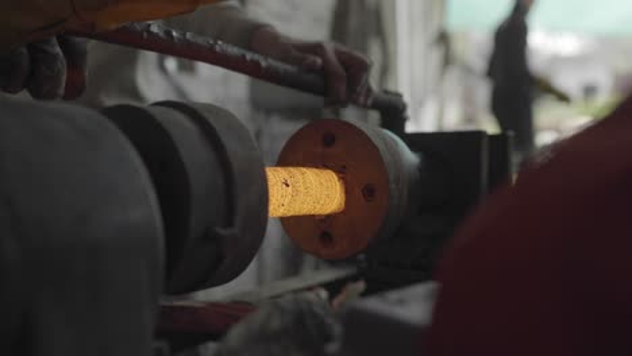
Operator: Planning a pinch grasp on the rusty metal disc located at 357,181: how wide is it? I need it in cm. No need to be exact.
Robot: 19 cm
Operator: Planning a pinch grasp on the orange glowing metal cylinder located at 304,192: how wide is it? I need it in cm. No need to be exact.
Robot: 6 cm
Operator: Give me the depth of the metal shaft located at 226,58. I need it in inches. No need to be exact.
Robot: 52 in
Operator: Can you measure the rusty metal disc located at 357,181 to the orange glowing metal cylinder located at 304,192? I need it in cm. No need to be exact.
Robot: 11 cm
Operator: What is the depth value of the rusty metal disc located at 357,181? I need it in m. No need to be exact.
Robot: 1.35 m
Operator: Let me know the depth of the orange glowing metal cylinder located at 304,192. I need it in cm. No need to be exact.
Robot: 127 cm
